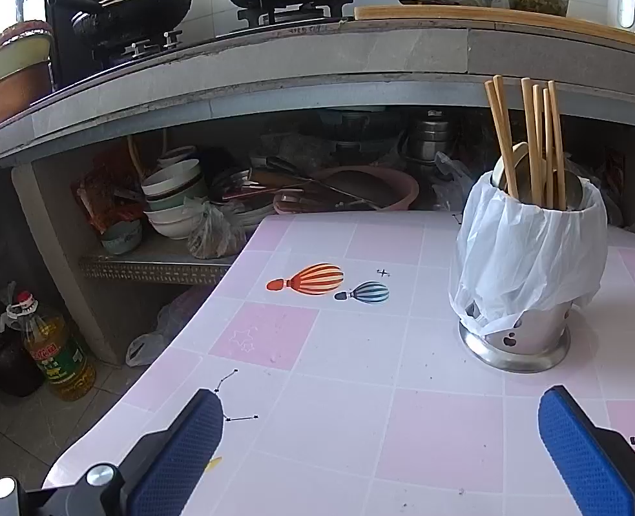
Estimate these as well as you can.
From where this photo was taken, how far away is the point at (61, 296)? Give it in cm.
Approximately 103.1 centimetres
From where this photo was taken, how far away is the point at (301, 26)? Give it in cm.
Approximately 43.4 centimetres
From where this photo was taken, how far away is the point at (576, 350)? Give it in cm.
Approximately 32.9 centimetres
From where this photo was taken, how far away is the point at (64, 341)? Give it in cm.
Approximately 95.0 centimetres
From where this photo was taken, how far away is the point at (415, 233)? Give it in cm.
Approximately 55.1 centimetres
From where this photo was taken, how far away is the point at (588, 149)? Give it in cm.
Approximately 77.9 centimetres
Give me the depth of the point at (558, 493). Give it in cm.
Approximately 21.5 centimetres
